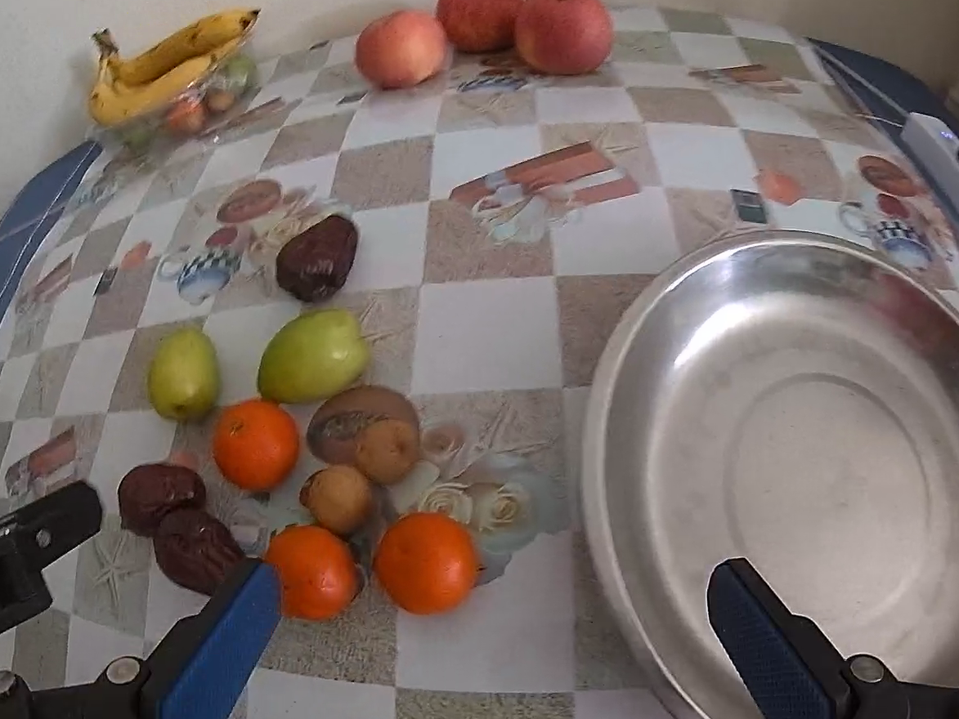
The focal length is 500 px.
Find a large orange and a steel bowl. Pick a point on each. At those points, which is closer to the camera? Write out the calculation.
Large orange: at (423, 563), depth ≈ 15.4 cm
Steel bowl: at (791, 408), depth ≈ 18.9 cm
Depths: 15.4 < 18.9
Closer: large orange
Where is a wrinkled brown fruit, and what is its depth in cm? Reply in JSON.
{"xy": [197, 551], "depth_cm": 16.6}
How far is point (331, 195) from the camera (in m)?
0.273
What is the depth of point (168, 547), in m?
0.166
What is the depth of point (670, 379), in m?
0.196
